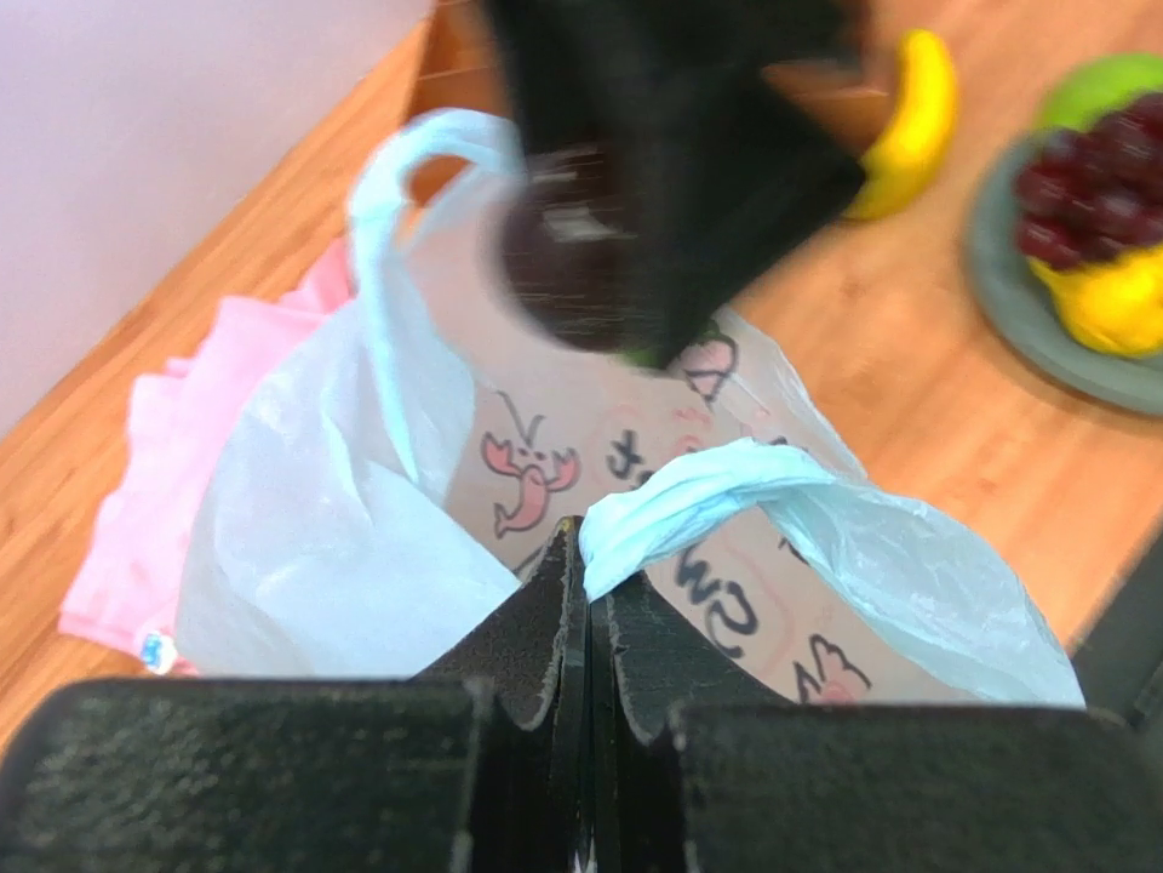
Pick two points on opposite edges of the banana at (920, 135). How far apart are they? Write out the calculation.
Real span ≈ 3.9 cm
Opposite edges: (887, 124), (948, 144)
Apparent span = sqrt((948 - 887)^2 + (144 - 124)^2) = 64 px
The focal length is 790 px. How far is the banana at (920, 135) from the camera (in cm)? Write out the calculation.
Distance = focal length * real span / apparent span = 790 * 3.9 / 64 = 48.1 cm
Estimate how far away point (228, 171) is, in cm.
67.9
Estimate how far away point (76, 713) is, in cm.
3.4
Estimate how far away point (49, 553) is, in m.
0.587
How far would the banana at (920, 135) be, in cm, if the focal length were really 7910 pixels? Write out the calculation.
Distance = focal length * real span / apparent span = 7910 * 3.9 / 64 = 482.0 cm
